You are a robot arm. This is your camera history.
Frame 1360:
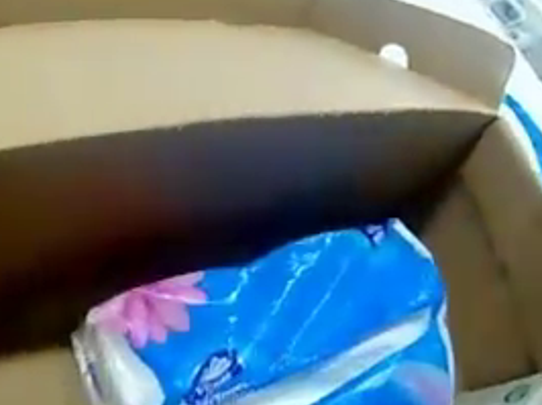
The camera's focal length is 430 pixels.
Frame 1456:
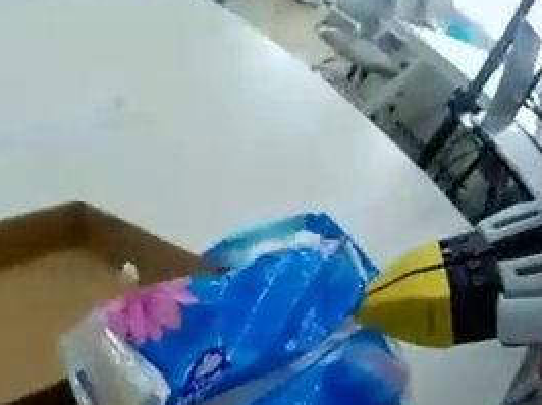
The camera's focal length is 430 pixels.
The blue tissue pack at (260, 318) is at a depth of 139 millimeters.
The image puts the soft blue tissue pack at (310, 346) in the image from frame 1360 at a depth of 134 millimeters.
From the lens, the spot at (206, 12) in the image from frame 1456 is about 934 millimeters away.
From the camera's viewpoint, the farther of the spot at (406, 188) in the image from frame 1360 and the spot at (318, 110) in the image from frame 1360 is the spot at (406, 188) in the image from frame 1360.
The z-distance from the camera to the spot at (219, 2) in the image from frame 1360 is 241 millimeters.
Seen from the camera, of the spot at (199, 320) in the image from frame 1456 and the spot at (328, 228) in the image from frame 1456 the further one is the spot at (328, 228) in the image from frame 1456.
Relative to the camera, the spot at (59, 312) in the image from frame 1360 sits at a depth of 135 millimeters.
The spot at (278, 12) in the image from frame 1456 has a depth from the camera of 3896 millimeters.
